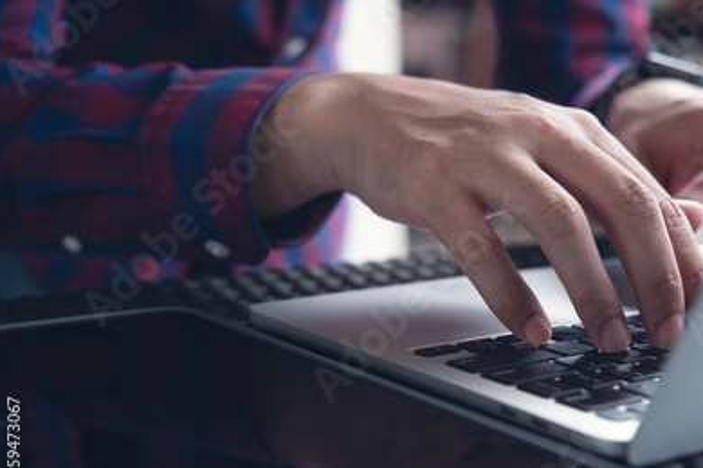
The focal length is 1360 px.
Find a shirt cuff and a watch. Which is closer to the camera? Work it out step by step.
Shirt cuff: at (213, 164), depth ≈ 57.8 cm
Watch: at (655, 72), depth ≈ 79.2 cm
Compare the depths: 57.8 < 79.2
Closer to the camera: shirt cuff
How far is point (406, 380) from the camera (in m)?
0.43
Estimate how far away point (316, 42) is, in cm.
88.5
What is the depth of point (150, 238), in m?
0.61
